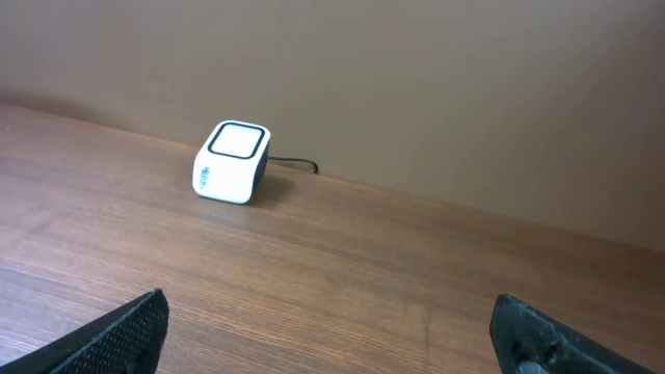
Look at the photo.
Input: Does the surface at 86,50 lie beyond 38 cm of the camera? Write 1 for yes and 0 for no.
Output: 1
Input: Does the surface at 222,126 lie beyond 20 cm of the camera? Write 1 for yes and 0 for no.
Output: 1
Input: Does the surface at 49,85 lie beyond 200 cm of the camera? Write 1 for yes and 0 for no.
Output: 0
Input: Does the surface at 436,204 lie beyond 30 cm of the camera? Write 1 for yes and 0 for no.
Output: 1
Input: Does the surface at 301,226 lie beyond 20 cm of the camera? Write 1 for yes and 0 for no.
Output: 1
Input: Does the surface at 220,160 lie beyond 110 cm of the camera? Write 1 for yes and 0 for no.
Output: 0
